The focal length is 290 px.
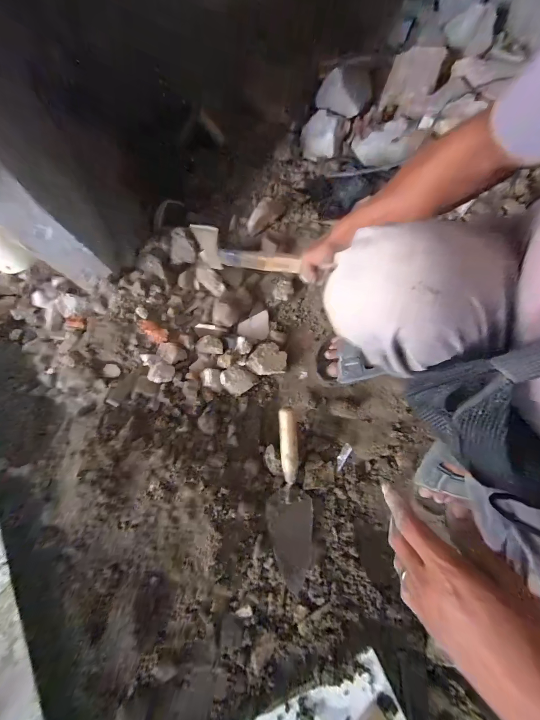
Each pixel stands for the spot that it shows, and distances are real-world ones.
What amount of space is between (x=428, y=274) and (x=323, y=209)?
55.9 cm

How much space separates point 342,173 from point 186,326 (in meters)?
0.485

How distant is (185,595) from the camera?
509 mm

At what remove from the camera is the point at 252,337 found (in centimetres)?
63.9

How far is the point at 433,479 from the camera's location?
0.538 m

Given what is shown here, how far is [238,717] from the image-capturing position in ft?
1.435

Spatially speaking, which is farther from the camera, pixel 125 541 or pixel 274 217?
pixel 274 217

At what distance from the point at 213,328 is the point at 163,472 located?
0.299 m

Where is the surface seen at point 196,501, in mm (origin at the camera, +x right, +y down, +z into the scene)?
(-131, 251, 522)

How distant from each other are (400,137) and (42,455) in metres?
1.041

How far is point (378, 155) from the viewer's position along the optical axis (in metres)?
0.729

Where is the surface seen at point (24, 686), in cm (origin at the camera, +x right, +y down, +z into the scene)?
(-40.5, 53.8, 48.3)

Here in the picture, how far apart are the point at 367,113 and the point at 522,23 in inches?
23.49

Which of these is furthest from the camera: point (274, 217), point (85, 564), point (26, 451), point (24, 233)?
point (274, 217)

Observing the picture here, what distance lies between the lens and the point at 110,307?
61.0cm

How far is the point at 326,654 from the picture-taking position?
1.550 ft

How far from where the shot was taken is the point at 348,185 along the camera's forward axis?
2.144ft

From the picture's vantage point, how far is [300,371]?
24.91 inches

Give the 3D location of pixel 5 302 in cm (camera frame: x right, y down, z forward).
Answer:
(-60.0, -13.0, 66.3)

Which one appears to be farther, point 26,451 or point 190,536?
point 26,451

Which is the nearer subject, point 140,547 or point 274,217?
point 140,547

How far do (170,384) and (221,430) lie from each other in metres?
0.143

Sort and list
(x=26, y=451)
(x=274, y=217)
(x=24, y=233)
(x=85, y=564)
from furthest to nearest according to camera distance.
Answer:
(x=274, y=217), (x=26, y=451), (x=85, y=564), (x=24, y=233)
